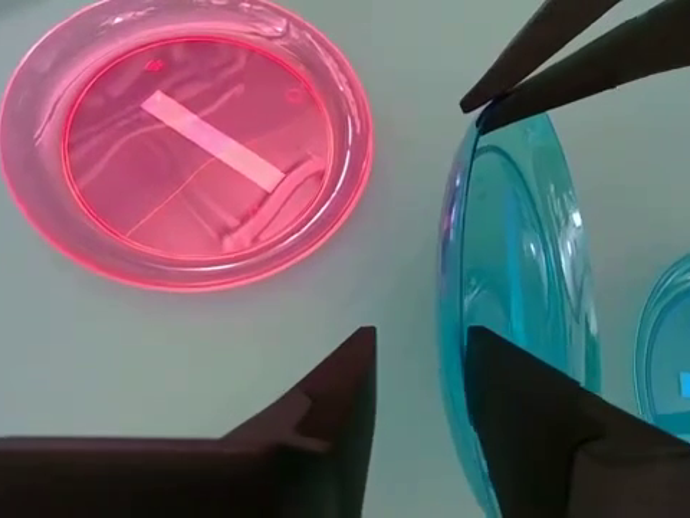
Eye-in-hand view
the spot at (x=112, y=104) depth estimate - 223 millimetres
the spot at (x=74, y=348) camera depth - 178 millimetres
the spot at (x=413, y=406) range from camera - 192 millimetres
